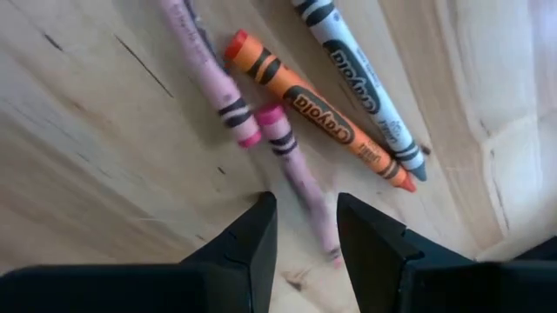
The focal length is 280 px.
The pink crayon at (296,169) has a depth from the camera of 10.4 cm.
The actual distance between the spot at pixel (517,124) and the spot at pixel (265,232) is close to 11.7 cm.
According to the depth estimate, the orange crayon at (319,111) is 8.9 cm from the camera.
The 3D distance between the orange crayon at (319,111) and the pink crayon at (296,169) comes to 2.5 cm.
